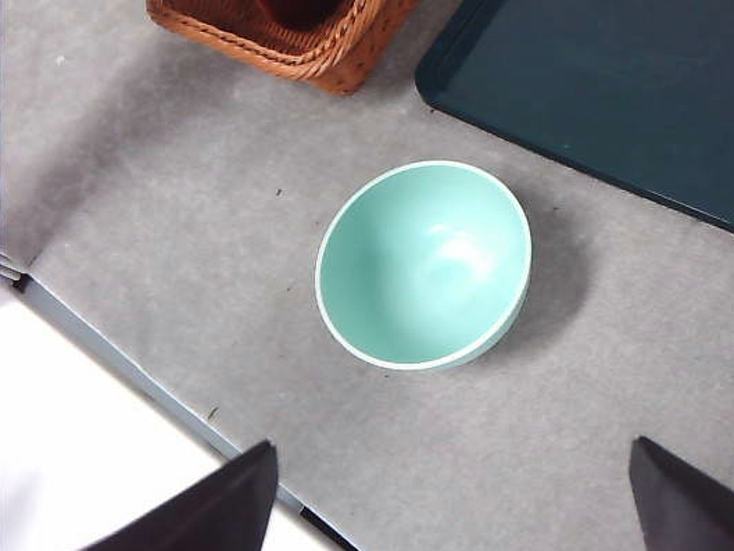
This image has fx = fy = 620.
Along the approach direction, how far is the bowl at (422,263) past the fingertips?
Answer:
267 millimeters
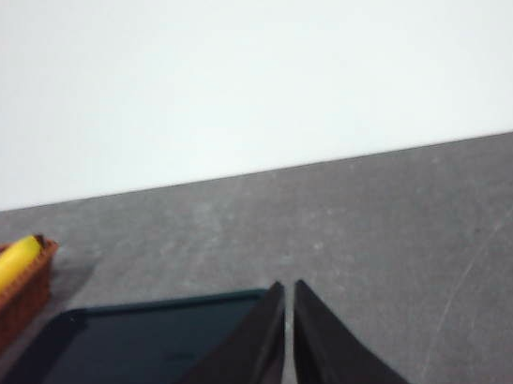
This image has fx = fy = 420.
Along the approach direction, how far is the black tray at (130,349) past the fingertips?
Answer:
233 millimeters
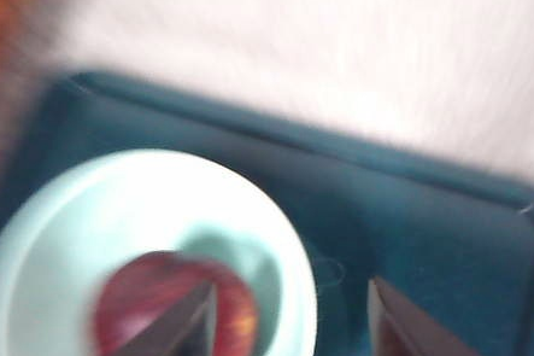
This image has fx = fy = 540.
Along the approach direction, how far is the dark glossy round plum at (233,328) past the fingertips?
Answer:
59 millimeters
